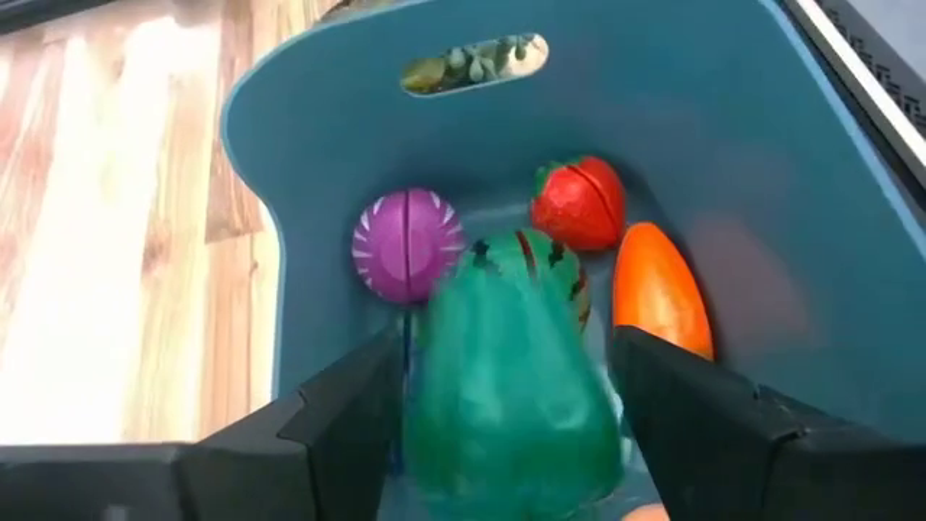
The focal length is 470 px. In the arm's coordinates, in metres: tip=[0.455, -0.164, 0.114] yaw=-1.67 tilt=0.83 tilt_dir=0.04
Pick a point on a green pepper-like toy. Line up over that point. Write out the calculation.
Green pepper-like toy: at (512, 439)
Where the gripper would land: (510, 344)
Error right in the image ≈ 0.002 m
Error up in the image ≈ -0.025 m
Image right, in the arm's axes = (cos(yaw), sin(yaw)) = (cos(-1.67), sin(-1.67)) = (-0.099, -0.995)
Image up, in the arm's axes = (-sin(yaw), cos(yaw)) = (0.995, -0.099)
Move = error right × image right + error up × image up = 0.002 × (-0.099, -0.995) + (-0.025) × (0.995, -0.099) = (-0.025, 0.000) m
Goal = tip + move = (0.455, -0.164) + (-0.025, 0.000) = (0.430, -0.164) m
Length of the move = √((-0.025)² + 0.000²) = 0.025 m
Lined up before moving (within 0.02 m)? 0.025 ≥ 0.02, so no
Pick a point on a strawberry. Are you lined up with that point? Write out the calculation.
Strawberry: at (576, 204)
Where the gripper would land: (510, 344)
Error right in the image ≈ 0.028 m
Error up in the image ≈ 0.085 m
Image right, in the arm's axes = (cos(yaw), sin(yaw)) = (cos(-1.67), sin(-1.67)) = (-0.099, -0.995)
Image up, in the arm's axes = (-sin(yaw), cos(yaw)) = (0.995, -0.099)
Move = error right × image right + error up × image up = 0.028 × (-0.099, -0.995) + 0.085 × (0.995, -0.099) = (0.082, -0.036) m
Goal = tip + move = (0.455, -0.164) + (0.082, -0.036) = (0.537, -0.200) m
Length of the move = √(0.082² + (-0.036)²) = 0.090 m
Lined up (within 0.02 m)? 0.090 ≥ 0.02, so no
